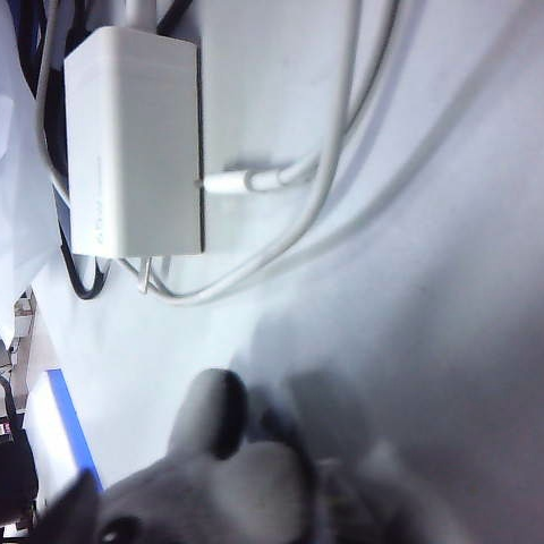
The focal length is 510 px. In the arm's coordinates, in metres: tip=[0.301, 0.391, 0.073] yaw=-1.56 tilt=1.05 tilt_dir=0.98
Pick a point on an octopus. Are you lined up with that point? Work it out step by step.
Octopus: pixel (247, 482)
Spot straight below the gripper: (359, 431)
Gap right in the image ~ -0.005 m
Gap up in the image ~ -0.007 m
Image right, in the arm's axes = (cos(yaw), sin(yaw)) = (cos(-1.56), sin(-1.56)) = (0.011, -1.000)
Image up, in the arm's axes = (-sin(yaw), cos(yaw)) = (1.000, 0.011)
Move = gap right * image right + gap up * image up = -0.005 * (0.011, -1.000) + (-0.007) * (1.000, 0.011) = (-0.007, 0.005) m
New position = tip + move = (0.301, 0.391) + (-0.007, 0.005) = (0.294, 0.396) m
Distance to move = sqrt((-0.007)**2 + 0.005**2) = 0.009 m
Lined up (within 0.02 m)? 0.009 < 0.02, so yes
